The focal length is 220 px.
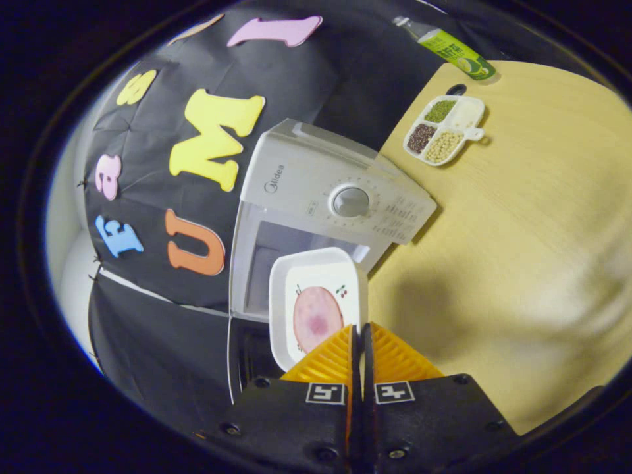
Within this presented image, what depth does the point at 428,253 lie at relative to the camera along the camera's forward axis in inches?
10.47

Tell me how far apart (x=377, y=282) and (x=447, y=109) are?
0.38 m

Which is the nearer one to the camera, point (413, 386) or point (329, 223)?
point (413, 386)

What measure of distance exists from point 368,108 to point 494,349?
0.65 meters

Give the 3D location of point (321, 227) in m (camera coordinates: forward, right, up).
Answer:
(0.292, 0.007, 0.015)

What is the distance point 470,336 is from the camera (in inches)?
6.36

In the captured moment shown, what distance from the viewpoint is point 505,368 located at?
100mm

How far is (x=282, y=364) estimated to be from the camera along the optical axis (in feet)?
0.66

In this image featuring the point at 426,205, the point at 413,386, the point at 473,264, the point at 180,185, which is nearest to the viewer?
the point at 413,386

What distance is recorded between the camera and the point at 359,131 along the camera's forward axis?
1.717 feet

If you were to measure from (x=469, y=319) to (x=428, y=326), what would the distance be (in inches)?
2.64

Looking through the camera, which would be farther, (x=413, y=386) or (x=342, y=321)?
(x=342, y=321)

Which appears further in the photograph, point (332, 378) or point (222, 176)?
point (222, 176)

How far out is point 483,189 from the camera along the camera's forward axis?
0.630 feet

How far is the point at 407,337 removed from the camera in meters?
0.26

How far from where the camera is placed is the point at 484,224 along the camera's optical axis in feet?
0.61

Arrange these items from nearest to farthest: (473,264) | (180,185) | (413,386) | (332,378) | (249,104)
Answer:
(413,386) < (332,378) < (473,264) < (249,104) < (180,185)

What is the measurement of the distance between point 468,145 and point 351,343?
1.042ft

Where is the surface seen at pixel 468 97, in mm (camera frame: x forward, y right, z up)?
(197, 226, 264)

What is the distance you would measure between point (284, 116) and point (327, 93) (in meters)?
0.14

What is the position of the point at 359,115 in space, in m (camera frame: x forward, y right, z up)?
(0.491, 0.104, 0.387)

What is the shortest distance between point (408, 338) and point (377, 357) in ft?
0.70

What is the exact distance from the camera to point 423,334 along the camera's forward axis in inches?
9.03
